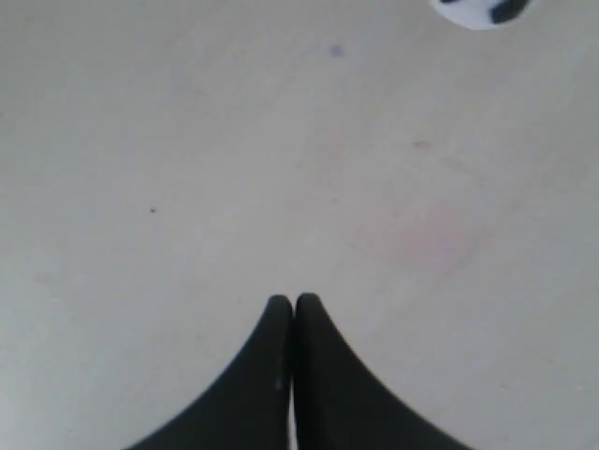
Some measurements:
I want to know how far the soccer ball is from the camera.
12.6 cm.
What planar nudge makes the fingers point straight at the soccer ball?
4.9 cm right; 7.6 cm up.
